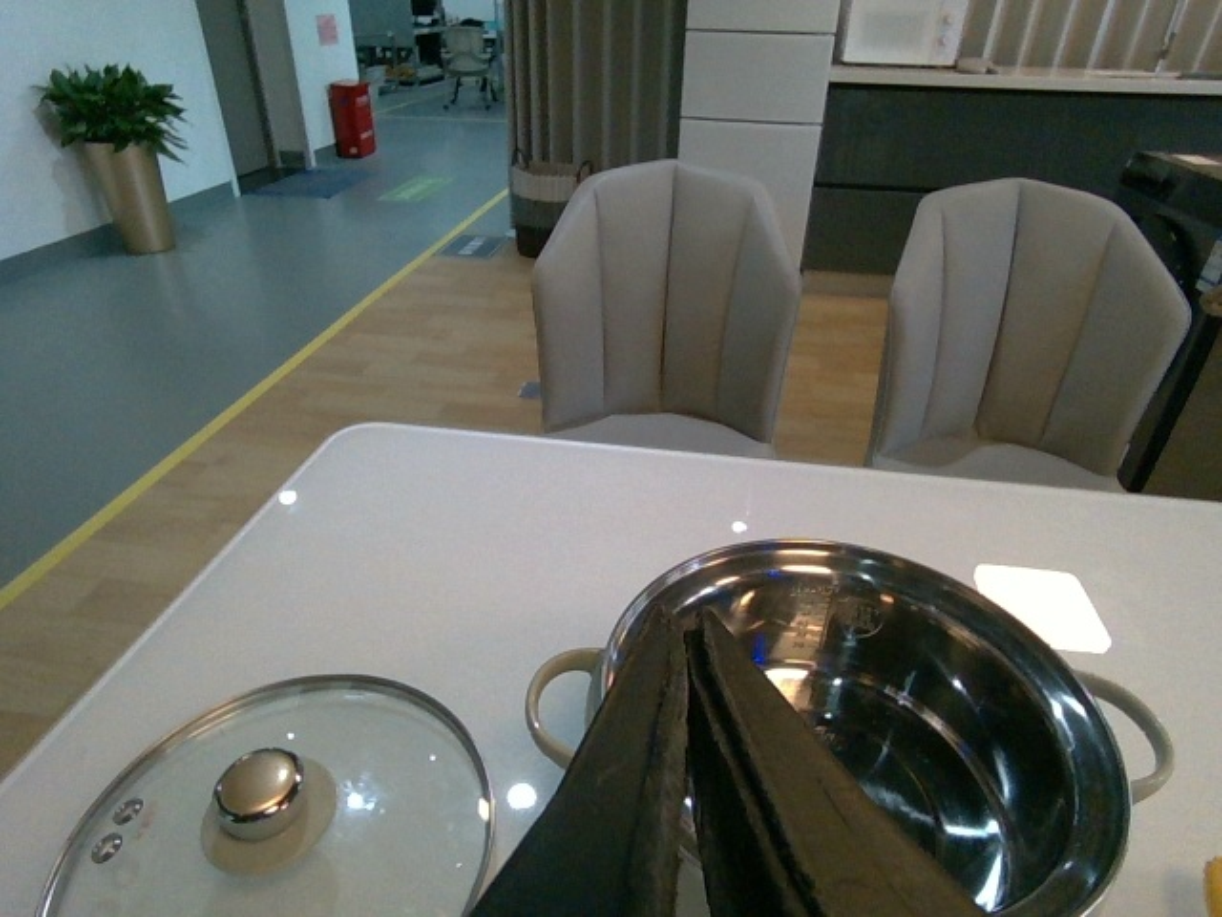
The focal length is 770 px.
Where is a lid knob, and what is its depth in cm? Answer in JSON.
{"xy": [256, 791], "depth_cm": 39.6}
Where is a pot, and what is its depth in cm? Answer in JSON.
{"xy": [957, 717], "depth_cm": 41.6}
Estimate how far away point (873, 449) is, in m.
1.40
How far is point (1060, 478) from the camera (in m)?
1.35
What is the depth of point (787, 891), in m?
0.06
